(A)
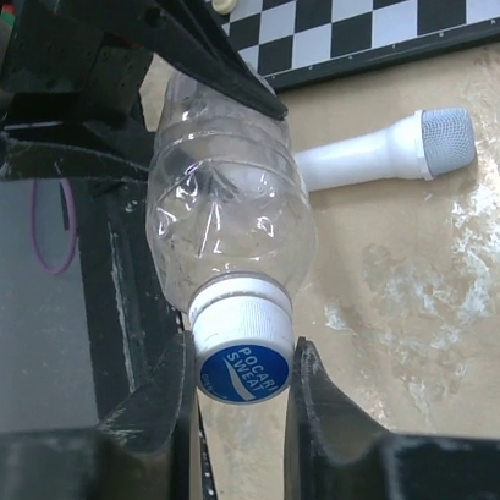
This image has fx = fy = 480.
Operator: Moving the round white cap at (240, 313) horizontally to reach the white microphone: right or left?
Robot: right
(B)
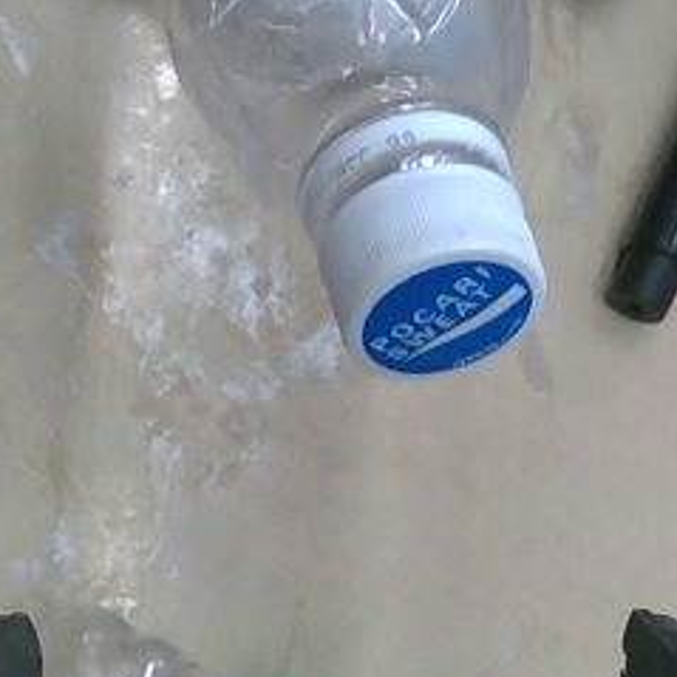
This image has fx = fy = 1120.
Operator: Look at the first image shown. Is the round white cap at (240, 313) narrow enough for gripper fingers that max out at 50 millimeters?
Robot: Yes
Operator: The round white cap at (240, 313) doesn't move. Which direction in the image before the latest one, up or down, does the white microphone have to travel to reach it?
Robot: down
